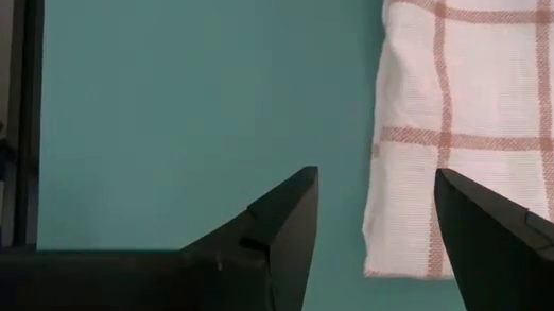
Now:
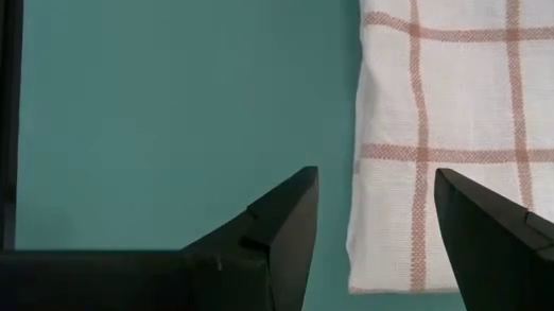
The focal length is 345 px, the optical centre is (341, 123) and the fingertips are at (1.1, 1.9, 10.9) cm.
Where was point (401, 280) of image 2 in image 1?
[418, 265]
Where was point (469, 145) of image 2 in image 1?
[493, 132]
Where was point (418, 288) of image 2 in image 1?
[435, 274]
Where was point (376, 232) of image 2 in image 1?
[394, 217]
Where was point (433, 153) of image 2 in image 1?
[456, 138]
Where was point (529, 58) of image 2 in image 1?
out of view
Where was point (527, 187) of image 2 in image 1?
[551, 176]
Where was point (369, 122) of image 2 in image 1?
[391, 104]
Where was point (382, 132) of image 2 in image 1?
[405, 114]
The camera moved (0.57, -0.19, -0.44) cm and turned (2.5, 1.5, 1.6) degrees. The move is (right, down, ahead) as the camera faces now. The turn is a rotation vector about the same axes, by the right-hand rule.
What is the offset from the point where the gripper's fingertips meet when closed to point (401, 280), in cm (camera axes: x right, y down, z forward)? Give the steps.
Same point in image 1: (418, 265)
Lens distortion: small
Corrected for the turn = (418, 265) rotated by (-2.5, -1.5, -1.6) degrees = (414, 280)
Shift in x = 414 - 401 = 13 px
Pixels from centre = 414 - 341 = 73 px
Depth = (focal length * move right - pixels from centre * move ahead) / shift = (345 * 0.57 - 73 * (-0.44)) / 13 = (196.65 - (-32.12)) / 13 = 228.77 / 13 = 17.6 cm
Right of the camera = (x - centre x) * depth / focal length = (401 - 341) * 17.6 / 345 = 3.1 cm
Down from the camera = (y - centre y) * depth / focal length = (280 - 123) * 17.6 / 345 = 8.0 cm
Offset = (right, down, depth) - fingertips = (3.1, 8.0, 17.6) - (1.1, 1.9, 10.9) = (2.0, 6.1, 6.7) cm
Would the fingertips close on that exact spot? no
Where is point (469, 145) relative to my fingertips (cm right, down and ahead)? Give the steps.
Same point in image 1: (493, 132)
Lens distortion: small
Corrected for the turn = (493, 132) rotated by (-2.5, -1.5, -1.6) degrees = (483, 143)
Shift in x = 483 - 469 = 14 px
Pixels from centre = 483 - 341 = 142 px
Depth = (focal length * move right - pixels from centre * move ahead) / shift = (345 * 0.57 - 142 * (-0.44)) / 14 = (196.65 - (-62.48)) / 14 = 259.13 / 14 = 18.5 cm
Right of the camera = (x - centre x) * depth / focal length = (469 - 341) * 18.5 / 345 = 6.9 cm
Down from the camera = (y - centre y) * depth / focal length = (145 - 123) * 18.5 / 345 = 1.2 cm
Offset = (right, down, depth) - fingertips = (6.9, 1.2, 18.5) - (1.1, 1.9, 10.9) = (5.8, -0.7, 7.6) cm
Would the fingertips close on that exact spot? no
